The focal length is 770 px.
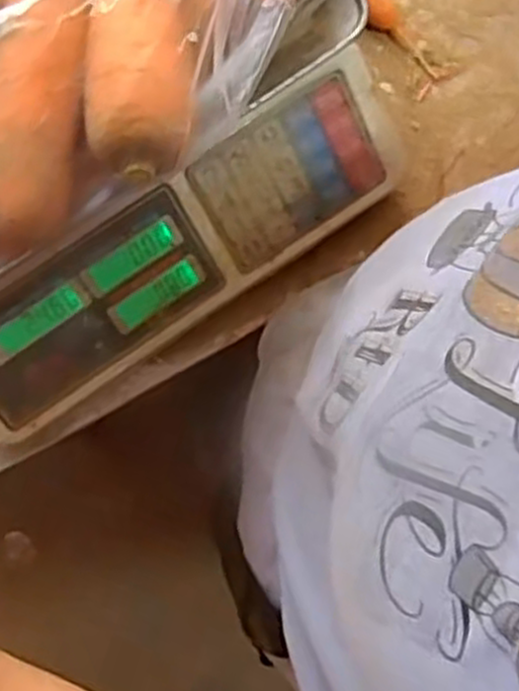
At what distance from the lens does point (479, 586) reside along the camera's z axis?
0.211 m

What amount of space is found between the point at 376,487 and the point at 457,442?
0.097ft

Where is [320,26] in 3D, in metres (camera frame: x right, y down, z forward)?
(0.035, -0.188, 0.435)

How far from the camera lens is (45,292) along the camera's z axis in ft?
1.477

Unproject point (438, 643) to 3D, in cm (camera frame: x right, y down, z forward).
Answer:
(4.4, 7.4, 21.8)

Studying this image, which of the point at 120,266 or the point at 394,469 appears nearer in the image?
the point at 394,469

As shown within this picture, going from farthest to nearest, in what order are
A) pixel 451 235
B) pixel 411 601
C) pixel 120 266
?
1. pixel 120 266
2. pixel 451 235
3. pixel 411 601

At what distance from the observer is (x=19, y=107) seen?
0.316 metres

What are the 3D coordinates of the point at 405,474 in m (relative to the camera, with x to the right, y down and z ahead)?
(0.040, 0.035, 0.238)

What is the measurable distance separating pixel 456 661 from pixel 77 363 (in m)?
0.319

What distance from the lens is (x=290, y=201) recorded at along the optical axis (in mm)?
490

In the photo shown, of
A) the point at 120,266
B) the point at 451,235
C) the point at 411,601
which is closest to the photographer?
the point at 411,601

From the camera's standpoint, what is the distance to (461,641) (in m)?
0.213

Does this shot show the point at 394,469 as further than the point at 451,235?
No

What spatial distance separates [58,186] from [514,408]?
213 millimetres

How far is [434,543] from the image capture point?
22.4 cm

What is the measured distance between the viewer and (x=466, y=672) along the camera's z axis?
0.690 feet

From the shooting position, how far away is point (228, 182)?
46.4 cm

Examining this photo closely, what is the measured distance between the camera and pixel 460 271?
0.320m

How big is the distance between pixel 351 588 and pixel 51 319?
0.275 metres

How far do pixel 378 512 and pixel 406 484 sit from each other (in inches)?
0.52

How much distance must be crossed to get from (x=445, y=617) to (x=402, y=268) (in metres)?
0.188

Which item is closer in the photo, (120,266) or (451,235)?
(451,235)
